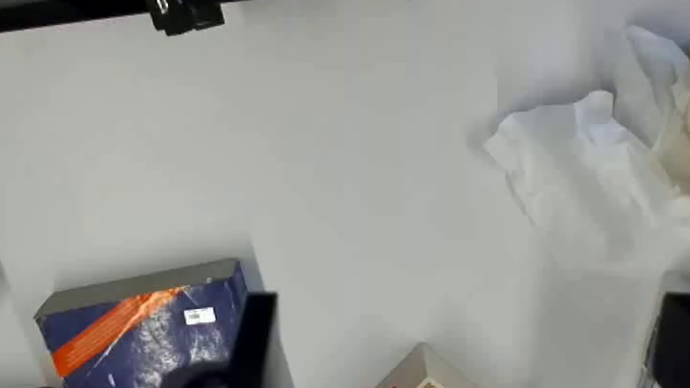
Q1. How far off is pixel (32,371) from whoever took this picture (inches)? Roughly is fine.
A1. 26 in.

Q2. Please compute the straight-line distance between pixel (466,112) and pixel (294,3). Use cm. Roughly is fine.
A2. 17 cm.

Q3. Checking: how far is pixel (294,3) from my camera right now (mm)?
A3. 573 mm.

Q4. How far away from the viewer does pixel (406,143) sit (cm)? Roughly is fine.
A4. 61 cm.

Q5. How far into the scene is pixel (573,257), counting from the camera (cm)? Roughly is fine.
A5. 63 cm.

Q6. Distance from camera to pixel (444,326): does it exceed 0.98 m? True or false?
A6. False.

